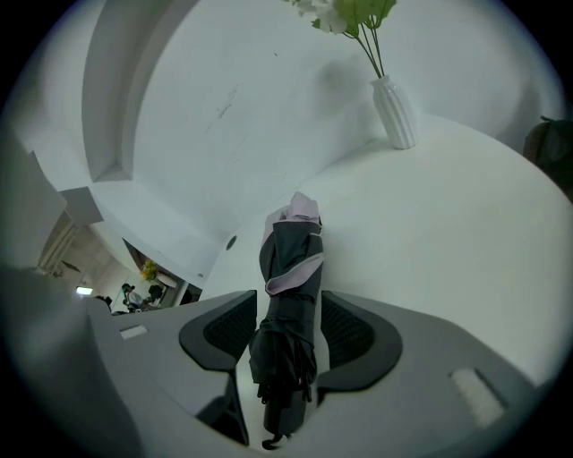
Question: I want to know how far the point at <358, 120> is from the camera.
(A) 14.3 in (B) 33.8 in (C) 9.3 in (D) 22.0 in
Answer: (C)

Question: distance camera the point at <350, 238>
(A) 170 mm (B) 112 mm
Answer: (A)

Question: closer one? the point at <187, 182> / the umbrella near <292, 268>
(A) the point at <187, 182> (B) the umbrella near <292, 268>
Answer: (B)

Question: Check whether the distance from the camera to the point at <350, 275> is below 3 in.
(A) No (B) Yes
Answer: (A)

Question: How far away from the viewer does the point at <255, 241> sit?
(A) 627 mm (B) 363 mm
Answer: (B)

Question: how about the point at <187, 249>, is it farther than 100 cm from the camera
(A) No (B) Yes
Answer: (A)

